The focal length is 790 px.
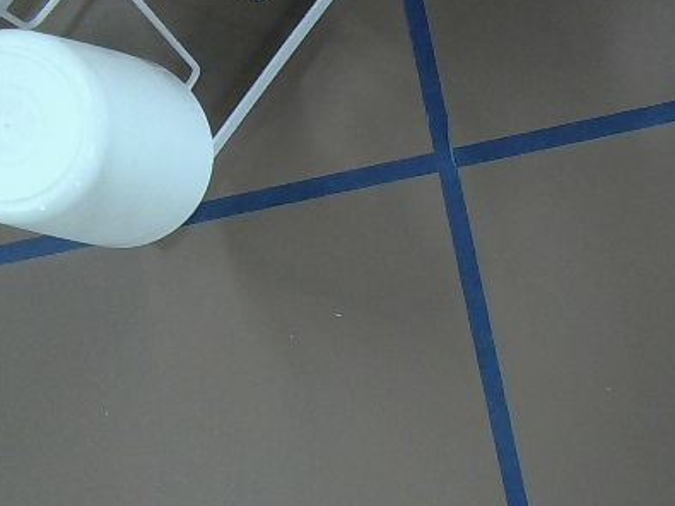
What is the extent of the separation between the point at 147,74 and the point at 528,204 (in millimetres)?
187

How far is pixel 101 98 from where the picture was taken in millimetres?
244

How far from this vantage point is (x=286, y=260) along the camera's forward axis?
39.4 cm

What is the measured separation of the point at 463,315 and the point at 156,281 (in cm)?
15.3

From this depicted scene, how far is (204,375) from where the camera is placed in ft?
1.313

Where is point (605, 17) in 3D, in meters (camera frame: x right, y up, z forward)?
(0.128, 0.112, 0.372)

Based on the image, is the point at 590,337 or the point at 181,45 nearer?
the point at 590,337

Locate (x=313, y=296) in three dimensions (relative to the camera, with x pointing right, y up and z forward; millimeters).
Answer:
(-12, -21, 392)

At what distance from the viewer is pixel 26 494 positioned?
0.413 meters

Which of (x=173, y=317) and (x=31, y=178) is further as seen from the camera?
(x=173, y=317)

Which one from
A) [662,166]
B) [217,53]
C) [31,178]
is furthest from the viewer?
[217,53]

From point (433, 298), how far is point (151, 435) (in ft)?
0.511

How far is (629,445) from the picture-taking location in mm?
372

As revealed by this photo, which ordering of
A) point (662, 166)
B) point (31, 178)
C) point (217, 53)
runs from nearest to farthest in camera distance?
point (31, 178) < point (662, 166) < point (217, 53)

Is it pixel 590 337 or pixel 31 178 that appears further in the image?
pixel 590 337

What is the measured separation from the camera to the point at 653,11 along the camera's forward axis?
36.9 cm

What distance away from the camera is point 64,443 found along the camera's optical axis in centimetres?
41.0

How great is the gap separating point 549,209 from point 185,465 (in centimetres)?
21.9

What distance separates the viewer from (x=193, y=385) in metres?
0.401

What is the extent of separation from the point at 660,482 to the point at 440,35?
24.1 centimetres

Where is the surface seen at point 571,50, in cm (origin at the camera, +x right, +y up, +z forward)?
(11.2, 9.7, 37.4)

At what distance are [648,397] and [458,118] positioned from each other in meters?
0.163

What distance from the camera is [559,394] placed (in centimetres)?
37.6
